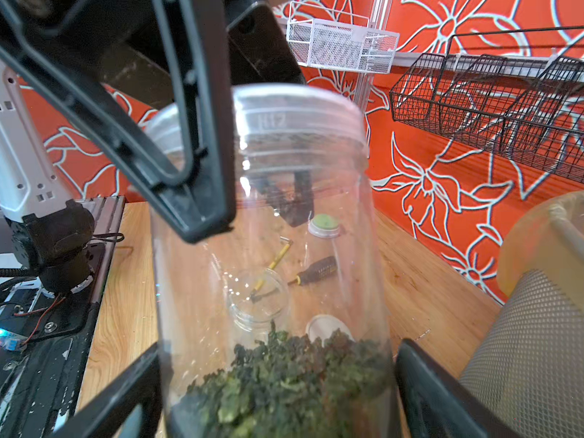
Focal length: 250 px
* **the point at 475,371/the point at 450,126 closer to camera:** The point at 475,371.
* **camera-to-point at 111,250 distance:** 49 cm.
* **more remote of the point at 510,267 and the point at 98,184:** The point at 98,184.
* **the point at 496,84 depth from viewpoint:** 49 cm.
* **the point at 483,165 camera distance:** 54 cm.
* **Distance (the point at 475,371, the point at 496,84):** 50 cm.
